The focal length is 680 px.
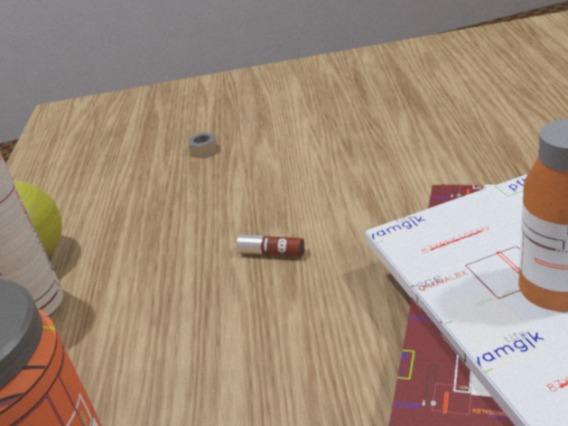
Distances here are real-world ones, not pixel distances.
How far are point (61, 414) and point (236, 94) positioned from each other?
0.525 m

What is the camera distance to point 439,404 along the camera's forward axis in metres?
0.347

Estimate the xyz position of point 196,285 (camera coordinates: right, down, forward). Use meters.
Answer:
(-0.064, 0.053, 0.500)

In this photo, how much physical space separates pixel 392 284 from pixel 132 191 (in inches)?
10.87

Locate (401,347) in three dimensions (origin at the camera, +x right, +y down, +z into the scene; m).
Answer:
(0.072, 0.083, 0.418)

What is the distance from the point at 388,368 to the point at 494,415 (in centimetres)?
8.2

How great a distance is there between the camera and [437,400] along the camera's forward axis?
349mm

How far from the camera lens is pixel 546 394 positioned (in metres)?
0.329

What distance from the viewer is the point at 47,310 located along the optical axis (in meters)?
0.489

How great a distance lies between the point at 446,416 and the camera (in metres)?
0.340

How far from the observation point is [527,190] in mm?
349

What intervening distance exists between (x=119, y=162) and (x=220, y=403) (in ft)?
1.122

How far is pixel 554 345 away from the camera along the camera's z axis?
353 mm

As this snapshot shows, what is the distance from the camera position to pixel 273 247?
0.506 meters

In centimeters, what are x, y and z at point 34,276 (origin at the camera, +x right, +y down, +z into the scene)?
(-17.3, 4.4, 47.4)

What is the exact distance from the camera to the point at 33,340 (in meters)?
0.284

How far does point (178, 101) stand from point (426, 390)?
1.694 feet
